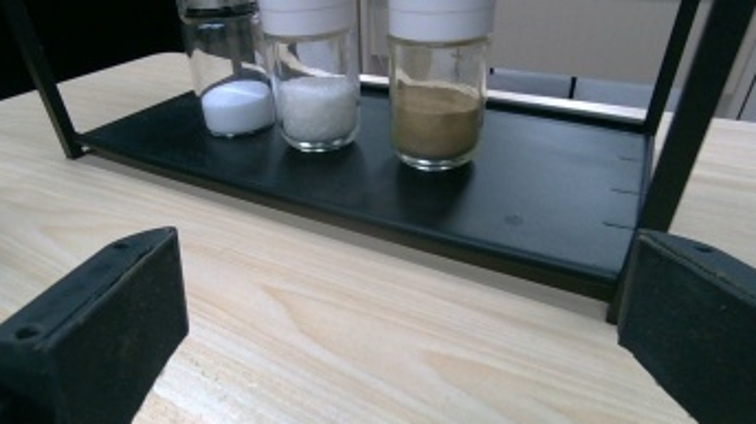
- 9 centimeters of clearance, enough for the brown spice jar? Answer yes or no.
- yes
